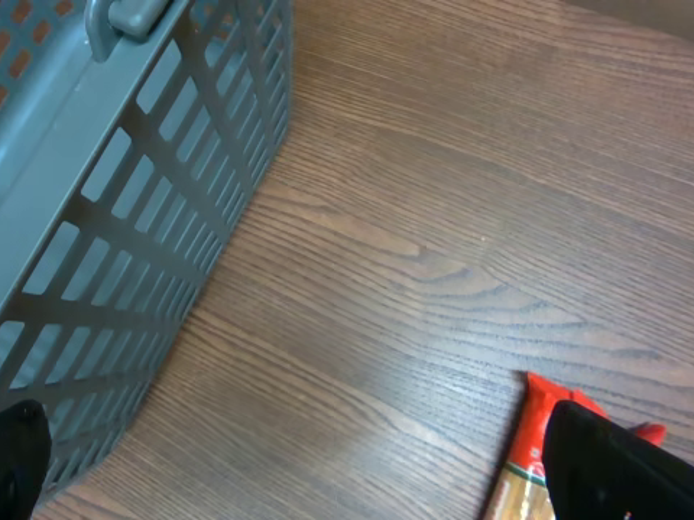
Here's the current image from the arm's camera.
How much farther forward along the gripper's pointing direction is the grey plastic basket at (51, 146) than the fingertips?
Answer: ~6.0 cm
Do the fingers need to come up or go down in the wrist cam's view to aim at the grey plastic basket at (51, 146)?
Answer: Up
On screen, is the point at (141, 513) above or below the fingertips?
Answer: Below
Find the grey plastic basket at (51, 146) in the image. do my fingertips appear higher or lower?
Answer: Lower
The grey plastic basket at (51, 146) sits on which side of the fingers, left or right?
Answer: Left
